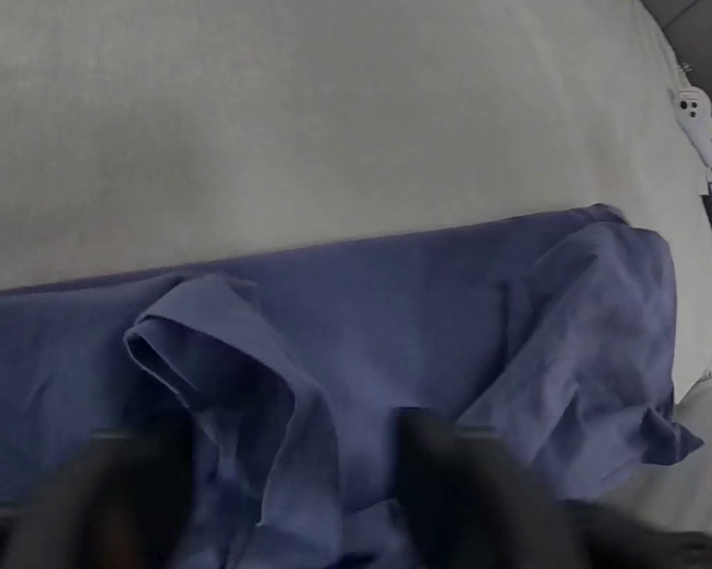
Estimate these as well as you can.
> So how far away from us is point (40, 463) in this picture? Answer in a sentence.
The distance between the lens and point (40, 463) is 10.2 cm.
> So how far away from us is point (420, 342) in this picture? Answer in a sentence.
The distance between the lens and point (420, 342) is 17.5 cm.
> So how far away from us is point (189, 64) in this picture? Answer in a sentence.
The distance between the lens and point (189, 64) is 16.5 cm.
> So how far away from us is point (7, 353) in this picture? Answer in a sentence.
The distance between the lens and point (7, 353) is 10.4 cm.
